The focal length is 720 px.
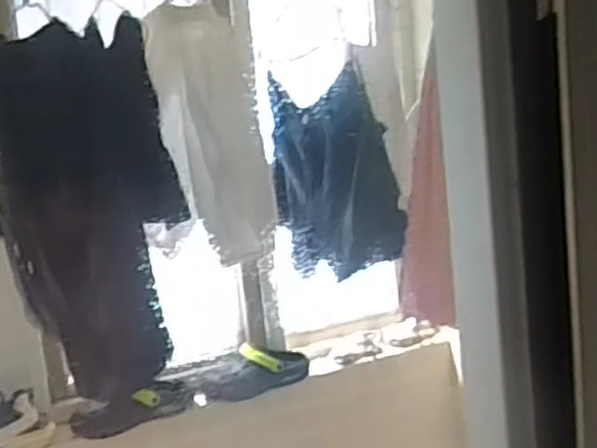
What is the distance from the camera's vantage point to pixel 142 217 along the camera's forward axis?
121.4 cm

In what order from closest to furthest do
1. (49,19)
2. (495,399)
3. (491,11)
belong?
(491,11) < (495,399) < (49,19)

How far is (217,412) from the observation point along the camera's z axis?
1.882 meters

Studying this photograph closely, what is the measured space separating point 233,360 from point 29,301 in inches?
23.26

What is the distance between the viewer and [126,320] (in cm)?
126.4

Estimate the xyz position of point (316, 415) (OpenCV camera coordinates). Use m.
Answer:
(0.046, 0.477, 1.819)

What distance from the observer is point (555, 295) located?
369mm

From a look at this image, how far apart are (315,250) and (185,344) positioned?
62.5cm

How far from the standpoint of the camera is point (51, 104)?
1.221 meters

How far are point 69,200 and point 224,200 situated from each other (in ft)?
0.857

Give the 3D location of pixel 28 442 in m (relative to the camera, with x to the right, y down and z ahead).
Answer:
(-0.615, 0.498, 1.713)

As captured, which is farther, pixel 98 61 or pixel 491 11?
pixel 98 61

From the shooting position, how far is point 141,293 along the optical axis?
1248mm

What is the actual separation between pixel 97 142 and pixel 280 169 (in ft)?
1.430

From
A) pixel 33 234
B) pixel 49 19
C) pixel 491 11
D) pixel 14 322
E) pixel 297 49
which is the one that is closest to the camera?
pixel 491 11

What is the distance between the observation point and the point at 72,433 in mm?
1743

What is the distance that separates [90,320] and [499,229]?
102.3 centimetres

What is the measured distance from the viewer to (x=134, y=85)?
3.953ft

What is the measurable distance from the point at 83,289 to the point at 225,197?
0.288 m

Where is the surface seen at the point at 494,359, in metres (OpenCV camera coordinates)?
(0.109, 0.076, 0.399)

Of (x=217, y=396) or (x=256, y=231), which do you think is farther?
(x=217, y=396)

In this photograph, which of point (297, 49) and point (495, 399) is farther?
point (297, 49)

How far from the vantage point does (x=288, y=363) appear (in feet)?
6.071
